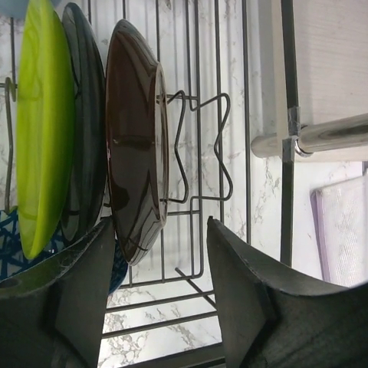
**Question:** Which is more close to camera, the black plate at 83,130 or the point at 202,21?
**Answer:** Going with the black plate at 83,130.

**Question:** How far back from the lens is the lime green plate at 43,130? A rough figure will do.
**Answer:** 129 mm.

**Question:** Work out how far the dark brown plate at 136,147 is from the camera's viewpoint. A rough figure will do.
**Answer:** Somewhere near 139 mm.

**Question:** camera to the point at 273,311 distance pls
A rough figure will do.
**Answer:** I'd say 61 mm.

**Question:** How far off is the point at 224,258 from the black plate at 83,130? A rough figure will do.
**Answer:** Approximately 85 mm.

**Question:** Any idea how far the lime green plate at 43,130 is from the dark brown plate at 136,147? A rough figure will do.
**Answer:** It comes to 41 mm.

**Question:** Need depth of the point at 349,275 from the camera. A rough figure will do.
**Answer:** The camera is 404 mm from the point at 349,275.

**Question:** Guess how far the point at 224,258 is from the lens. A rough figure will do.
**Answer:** About 106 mm.

